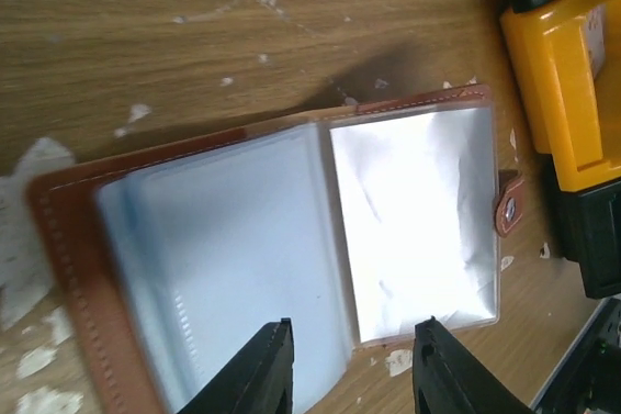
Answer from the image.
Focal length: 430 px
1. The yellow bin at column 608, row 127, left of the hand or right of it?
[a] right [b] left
a
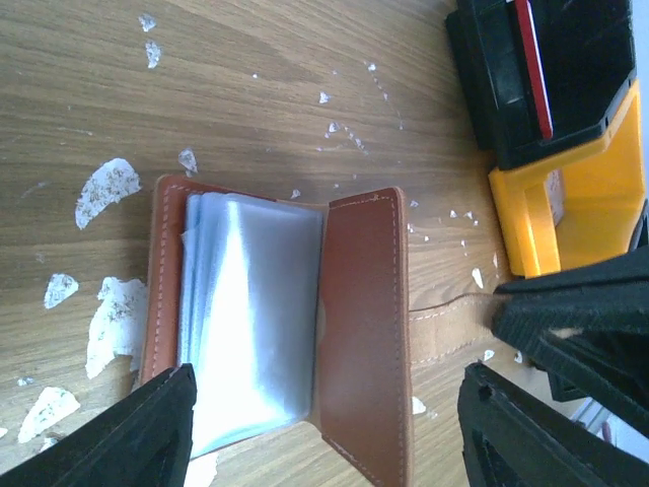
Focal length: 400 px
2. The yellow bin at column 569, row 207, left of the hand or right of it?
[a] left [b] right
b
